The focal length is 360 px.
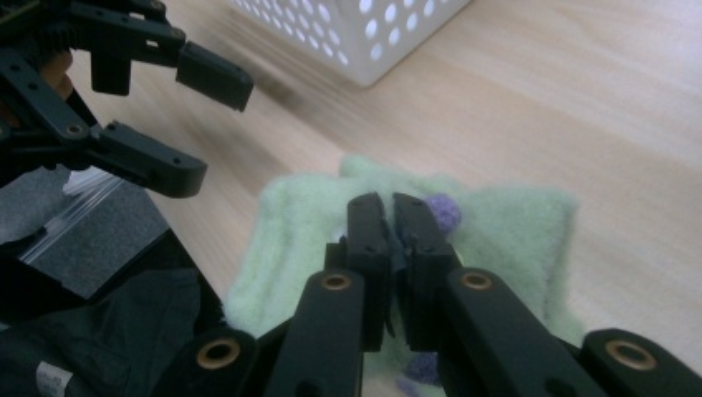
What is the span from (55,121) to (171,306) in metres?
0.184

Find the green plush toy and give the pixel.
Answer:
(504, 240)

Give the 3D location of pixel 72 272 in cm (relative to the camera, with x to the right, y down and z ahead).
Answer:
(-83.0, 22.1, 106.4)

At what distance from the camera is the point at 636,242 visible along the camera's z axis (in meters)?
0.146

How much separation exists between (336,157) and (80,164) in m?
0.121

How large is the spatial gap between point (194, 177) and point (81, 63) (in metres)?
0.310

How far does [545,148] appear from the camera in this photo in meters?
0.177

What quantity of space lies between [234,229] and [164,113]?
135mm

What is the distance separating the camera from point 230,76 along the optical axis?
0.195m

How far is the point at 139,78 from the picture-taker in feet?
1.024

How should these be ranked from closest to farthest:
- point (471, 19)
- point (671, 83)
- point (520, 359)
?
1. point (520, 359)
2. point (671, 83)
3. point (471, 19)

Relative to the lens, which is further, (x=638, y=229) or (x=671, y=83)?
(x=671, y=83)

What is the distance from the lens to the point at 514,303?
62 mm

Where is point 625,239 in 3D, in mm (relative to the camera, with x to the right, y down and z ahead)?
(114, 17, 148)

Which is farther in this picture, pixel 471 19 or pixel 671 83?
pixel 471 19

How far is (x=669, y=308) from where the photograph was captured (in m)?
0.132

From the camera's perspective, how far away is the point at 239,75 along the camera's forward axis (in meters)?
0.195

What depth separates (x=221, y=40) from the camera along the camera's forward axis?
0.307m
